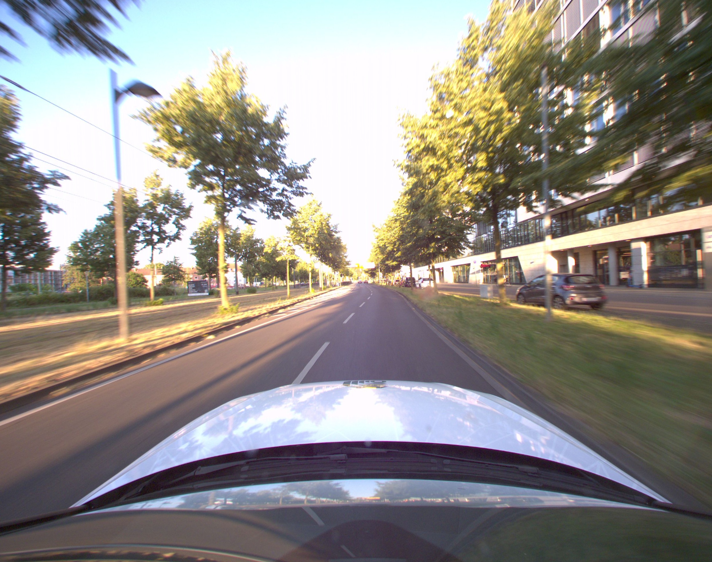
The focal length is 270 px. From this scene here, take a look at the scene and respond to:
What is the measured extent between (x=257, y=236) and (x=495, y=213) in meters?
37.6

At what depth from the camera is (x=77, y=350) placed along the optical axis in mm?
5381

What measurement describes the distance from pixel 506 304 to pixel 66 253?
4184 centimetres

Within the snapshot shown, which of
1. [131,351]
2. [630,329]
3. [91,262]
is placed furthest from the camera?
[91,262]

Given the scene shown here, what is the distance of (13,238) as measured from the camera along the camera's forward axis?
2234cm

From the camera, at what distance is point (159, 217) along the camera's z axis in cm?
2122

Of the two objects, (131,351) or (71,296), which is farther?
(71,296)

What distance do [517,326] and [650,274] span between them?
769 inches

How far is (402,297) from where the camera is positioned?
73.0 ft

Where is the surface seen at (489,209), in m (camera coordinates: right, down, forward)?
(5.44, -2.92, 11.33)

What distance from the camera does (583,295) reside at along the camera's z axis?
10075mm

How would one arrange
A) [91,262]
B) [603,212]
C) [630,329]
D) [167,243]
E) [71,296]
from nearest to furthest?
[630,329], [603,212], [167,243], [91,262], [71,296]

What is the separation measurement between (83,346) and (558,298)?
1458cm

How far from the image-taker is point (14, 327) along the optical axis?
1061cm

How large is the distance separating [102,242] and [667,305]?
48364 millimetres

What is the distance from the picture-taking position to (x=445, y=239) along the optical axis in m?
18.3

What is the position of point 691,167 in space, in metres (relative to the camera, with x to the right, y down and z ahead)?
(5.26, -1.76, 4.24)

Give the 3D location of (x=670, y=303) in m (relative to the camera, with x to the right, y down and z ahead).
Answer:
(12.32, 0.97, 10.61)

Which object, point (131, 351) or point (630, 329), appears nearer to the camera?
point (131, 351)

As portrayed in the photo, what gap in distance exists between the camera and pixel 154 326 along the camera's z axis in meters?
8.76

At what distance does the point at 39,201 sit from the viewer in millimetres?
13726

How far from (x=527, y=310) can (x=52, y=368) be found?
11514 mm

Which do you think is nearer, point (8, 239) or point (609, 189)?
point (609, 189)
